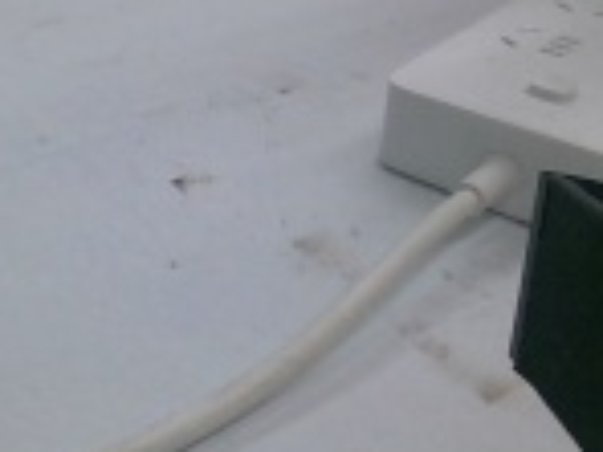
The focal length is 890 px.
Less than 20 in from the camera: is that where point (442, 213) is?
Yes.
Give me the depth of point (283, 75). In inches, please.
13.9 in.
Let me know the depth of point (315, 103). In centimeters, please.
33.5 cm.
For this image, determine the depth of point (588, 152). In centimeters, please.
25.3 cm.
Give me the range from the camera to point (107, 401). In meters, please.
0.205 m.
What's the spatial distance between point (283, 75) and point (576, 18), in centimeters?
10.6 cm.
